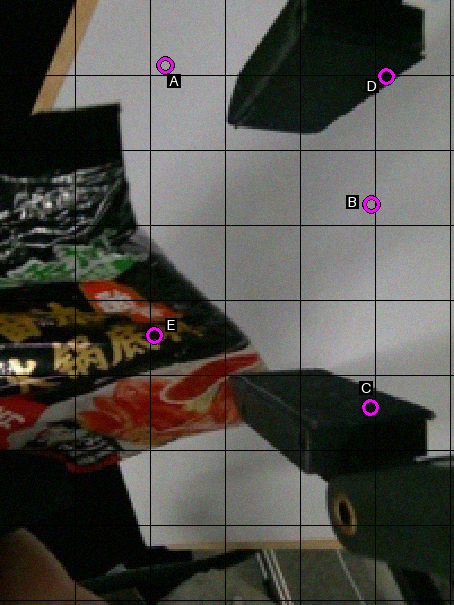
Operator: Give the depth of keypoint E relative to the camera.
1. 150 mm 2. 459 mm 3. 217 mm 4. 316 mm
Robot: 1
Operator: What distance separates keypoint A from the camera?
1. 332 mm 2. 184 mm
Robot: 1
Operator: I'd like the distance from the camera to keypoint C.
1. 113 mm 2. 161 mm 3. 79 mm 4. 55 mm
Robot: 3
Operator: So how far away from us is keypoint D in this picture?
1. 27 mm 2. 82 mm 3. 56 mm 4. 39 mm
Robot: 2
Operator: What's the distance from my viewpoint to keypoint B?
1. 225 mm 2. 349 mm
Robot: 1
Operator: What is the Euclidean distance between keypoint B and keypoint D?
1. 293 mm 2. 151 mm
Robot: 2
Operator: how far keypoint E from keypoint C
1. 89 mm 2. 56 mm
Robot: 1
